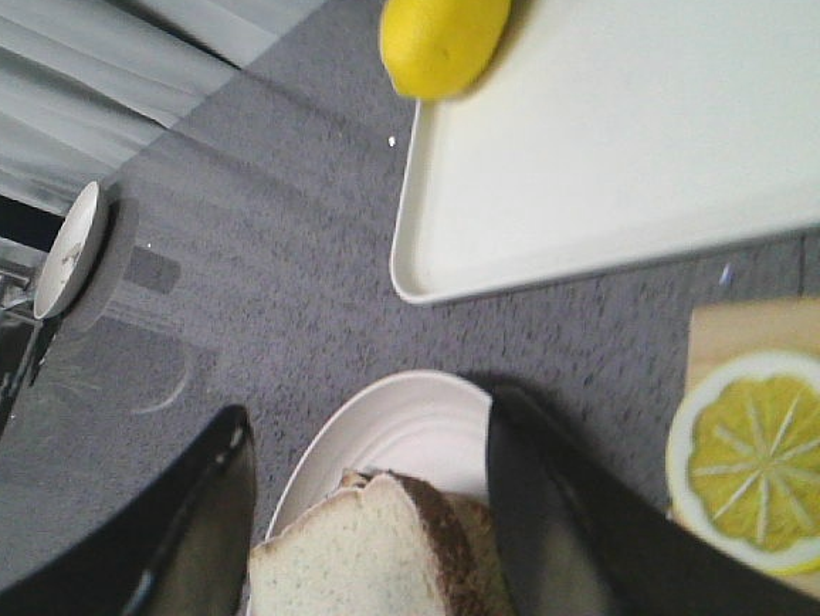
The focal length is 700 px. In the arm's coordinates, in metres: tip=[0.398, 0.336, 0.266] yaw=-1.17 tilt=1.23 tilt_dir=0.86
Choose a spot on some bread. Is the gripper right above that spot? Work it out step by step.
Bread: at (380, 548)
Spot straight below the gripper: (788, 568)
Offset right in the picture ≈ -0.105 m
Offset up in the picture ≈ 0.019 m
Picture right, in the arm's axes = (cos(yaw), sin(yaw)) = (cos(-1.17), sin(-1.17)) = (0.390, -0.921)
Picture up, in the arm's axes = (-sin(yaw), cos(yaw)) = (0.921, 0.390)
Move = offset right × picture right + offset up × picture up = -0.105 × (0.390, -0.921) + 0.019 × (0.921, 0.390) = (-0.023, 0.104) m
New position = tip + move = (0.398, 0.336) + (-0.023, 0.104) = (0.375, 0.440) m
Length of the move = √((-0.023)² + 0.104²) = 0.107 m
Lined up (within 0.02 m)? 0.107 ≥ 0.02, so no
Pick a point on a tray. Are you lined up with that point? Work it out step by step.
Tray: at (639, 125)
Spot straight below the gripper: (788, 568)
Offset right in the picture ≈ -0.001 m
Offset up in the picture ≈ 0.174 m
Picture right, in the arm's axes = (cos(yaw), sin(yaw)) = (cos(-1.17), sin(-1.17)) = (0.390, -0.921)
Picture up, in the arm's axes = (-sin(yaw), cos(yaw)) = (0.921, 0.390)
Move = offset right × picture right + offset up × picture up = -0.001 × (0.390, -0.921) + 0.174 × (0.921, 0.390) = (0.160, 0.069) m
New position = tip + move = (0.398, 0.336) + (0.160, 0.069) = (0.558, 0.405) m
Length of the move = √(0.160² + 0.069²) = 0.174 m
Lined up (within 0.02 m)? 0.174 ≥ 0.02, so no
